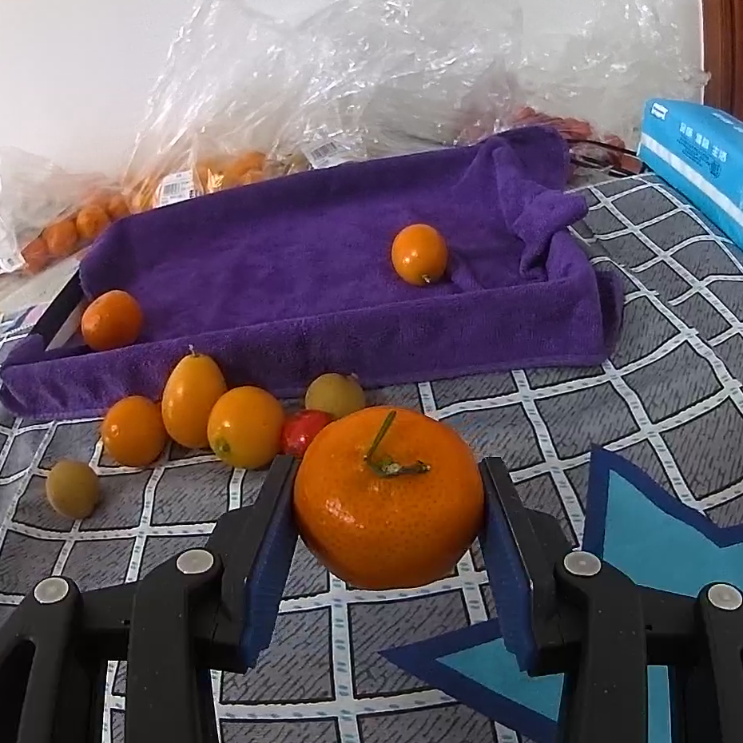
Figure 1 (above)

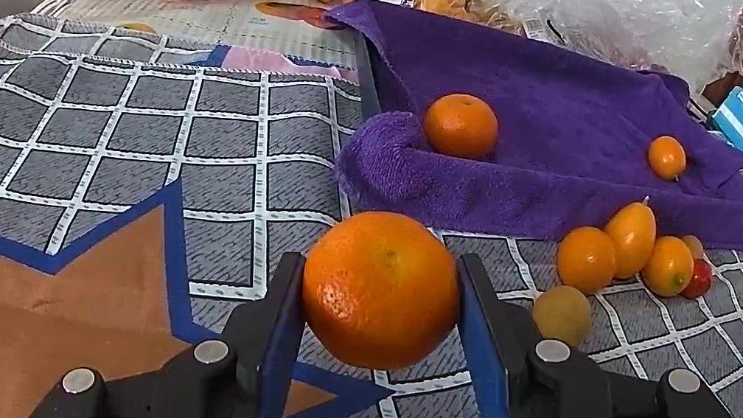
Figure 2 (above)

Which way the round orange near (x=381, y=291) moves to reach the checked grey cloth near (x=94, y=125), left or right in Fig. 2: left.
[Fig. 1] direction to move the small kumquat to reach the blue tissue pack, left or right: right
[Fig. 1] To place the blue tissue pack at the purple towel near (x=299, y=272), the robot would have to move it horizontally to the left in the image.
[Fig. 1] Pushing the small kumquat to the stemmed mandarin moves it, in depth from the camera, closer
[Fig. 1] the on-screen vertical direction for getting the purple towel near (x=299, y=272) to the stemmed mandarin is down
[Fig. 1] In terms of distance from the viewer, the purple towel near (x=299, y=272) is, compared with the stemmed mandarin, farther.
